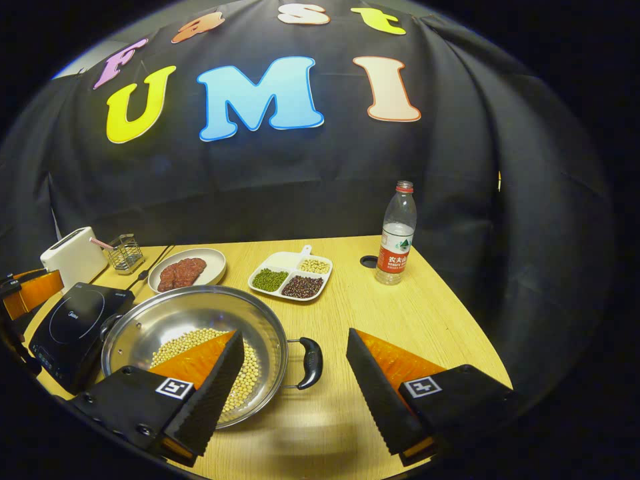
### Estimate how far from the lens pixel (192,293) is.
30.3cm

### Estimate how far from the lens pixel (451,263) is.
71.4cm

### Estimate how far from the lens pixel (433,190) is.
62.0cm

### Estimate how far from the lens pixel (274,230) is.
65.5cm

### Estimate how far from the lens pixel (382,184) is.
61.1cm

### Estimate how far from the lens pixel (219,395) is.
7.2cm

